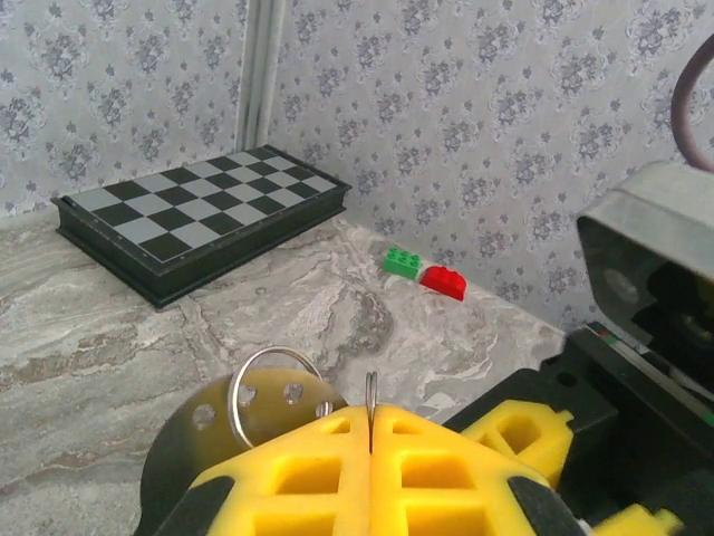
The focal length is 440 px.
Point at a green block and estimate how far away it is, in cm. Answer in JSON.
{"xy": [403, 262], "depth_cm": 60.4}
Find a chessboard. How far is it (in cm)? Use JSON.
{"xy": [172, 229], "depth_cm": 49.4}
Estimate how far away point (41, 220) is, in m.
0.512
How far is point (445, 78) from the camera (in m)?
0.622
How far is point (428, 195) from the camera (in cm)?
70.5
